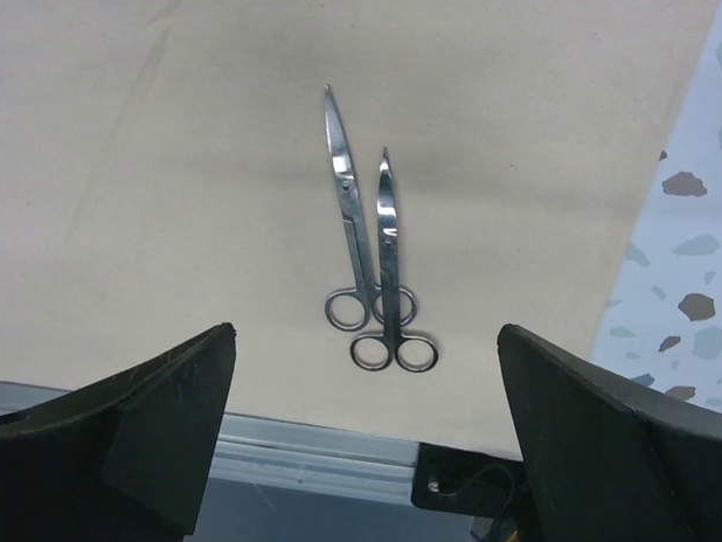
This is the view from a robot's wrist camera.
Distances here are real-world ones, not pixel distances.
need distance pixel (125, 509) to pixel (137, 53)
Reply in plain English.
Best guess: 20.6 cm.
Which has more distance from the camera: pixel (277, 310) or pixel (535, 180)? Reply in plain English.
Pixel (277, 310) is the more distant one.
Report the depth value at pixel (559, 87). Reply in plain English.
Roughly 20.0 cm from the viewpoint.
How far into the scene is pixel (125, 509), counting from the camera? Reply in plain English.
About 8.3 cm.
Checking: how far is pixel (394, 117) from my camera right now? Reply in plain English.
21.6 cm, roughly.
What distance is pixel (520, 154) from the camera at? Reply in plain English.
Around 21.6 cm.
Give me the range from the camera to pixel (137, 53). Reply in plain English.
21.6 cm, roughly.
